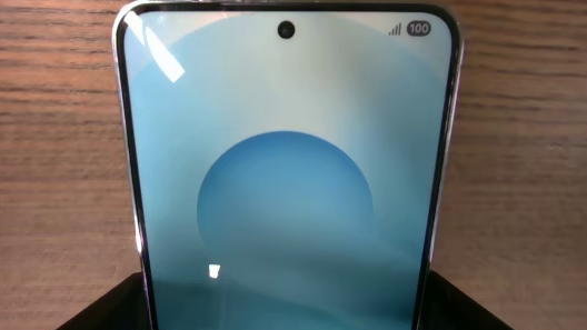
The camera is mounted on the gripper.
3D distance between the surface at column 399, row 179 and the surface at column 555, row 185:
5.1 cm
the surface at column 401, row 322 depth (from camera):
9.5 cm
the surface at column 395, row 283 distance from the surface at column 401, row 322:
1.2 cm
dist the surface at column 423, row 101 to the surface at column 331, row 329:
6.3 cm
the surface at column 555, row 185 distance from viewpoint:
10.1 cm
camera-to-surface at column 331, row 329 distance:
9.6 cm
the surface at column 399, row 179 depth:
8.5 cm
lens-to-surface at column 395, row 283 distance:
9.2 cm
